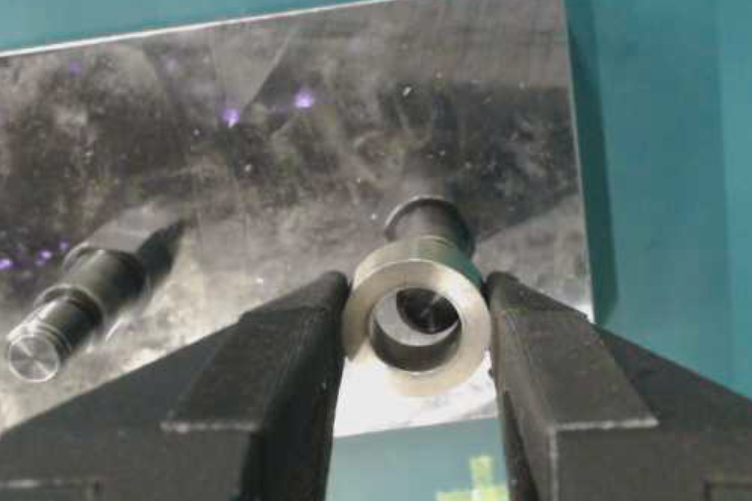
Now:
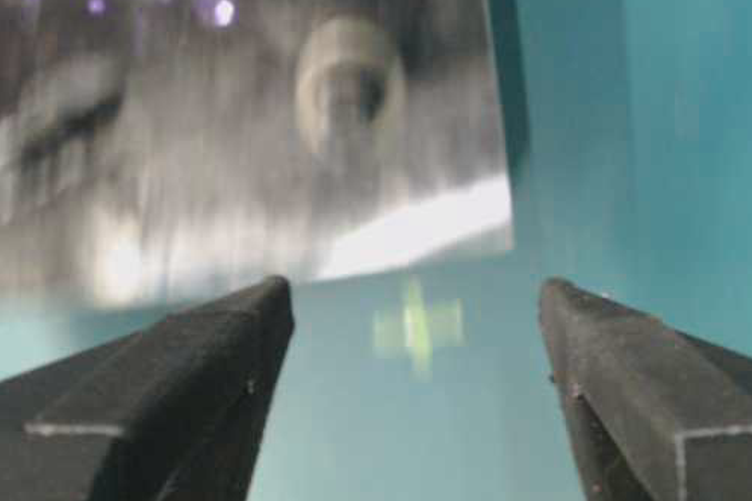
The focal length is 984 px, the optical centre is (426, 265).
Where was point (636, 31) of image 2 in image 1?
[738, 162]
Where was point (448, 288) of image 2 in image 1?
hidden
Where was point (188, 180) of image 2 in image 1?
hidden
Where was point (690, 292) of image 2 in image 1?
out of view
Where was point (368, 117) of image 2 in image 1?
moved
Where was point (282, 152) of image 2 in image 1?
hidden
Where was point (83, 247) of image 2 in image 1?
hidden
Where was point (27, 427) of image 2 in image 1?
on the gripper
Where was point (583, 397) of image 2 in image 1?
on the gripper
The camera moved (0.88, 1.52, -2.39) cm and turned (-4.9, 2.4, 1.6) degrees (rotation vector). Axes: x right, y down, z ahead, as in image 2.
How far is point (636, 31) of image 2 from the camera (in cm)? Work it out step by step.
Same point in image 1: (738, 162)
Lens distortion: small
Corrected for the turn = (738, 162) rotated by (4.9, -2.4, -1.6) degrees = (693, 70)
Disparity in x = 693 − 636 = 57 px
Pixels from centre = 693 − 426 = 267 px
Depth = (focal length × move right − pixels from centre × move ahead) ÷ disparity = (984 × 0.88 − 267 × (-2.39)) ÷ 57 = (865.92 − (-638.13)) ÷ 57 = 1504.05 ÷ 57 = 26.4 cm
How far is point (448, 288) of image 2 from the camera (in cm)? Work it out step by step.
Same point in image 1: hidden, so can't triangulate
Depth ≈ 29.4 cm
